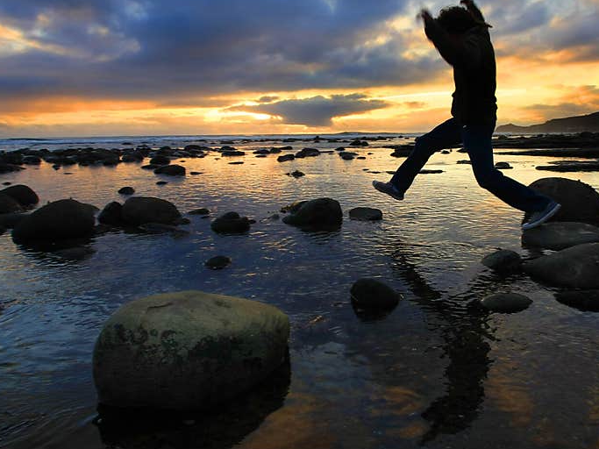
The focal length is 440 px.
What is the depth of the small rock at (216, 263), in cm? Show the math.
Endpoints: (204, 264), (231, 261)
Real span ≈ 31.5 cm
Span in the image = √((231 − 204)² + (264 − 261)²) = 27 px
Distance = focal length × real span ÷ span in the image = 440 × 31.5 ÷ 27 = 513.3 cm
